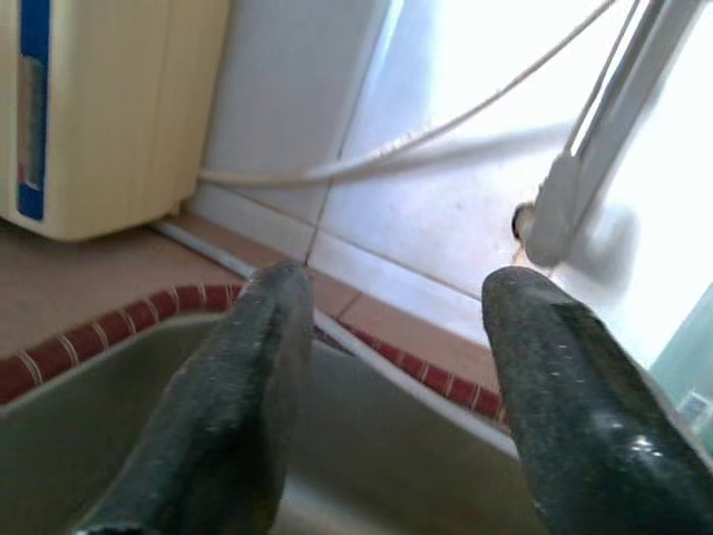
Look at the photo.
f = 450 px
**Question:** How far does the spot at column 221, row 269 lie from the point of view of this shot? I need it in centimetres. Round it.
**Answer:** around 35 cm

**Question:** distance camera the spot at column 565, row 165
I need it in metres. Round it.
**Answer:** around 0.26 m

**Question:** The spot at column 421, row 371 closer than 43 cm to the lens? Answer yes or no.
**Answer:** yes

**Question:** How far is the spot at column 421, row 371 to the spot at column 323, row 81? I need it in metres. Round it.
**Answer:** around 0.24 m

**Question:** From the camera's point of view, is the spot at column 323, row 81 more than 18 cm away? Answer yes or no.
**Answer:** yes

